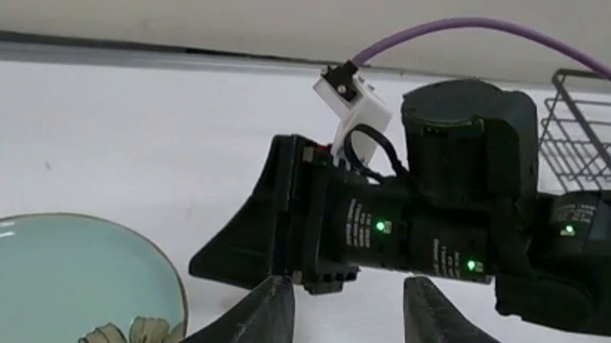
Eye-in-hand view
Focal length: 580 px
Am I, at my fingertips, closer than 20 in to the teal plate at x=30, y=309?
Yes.

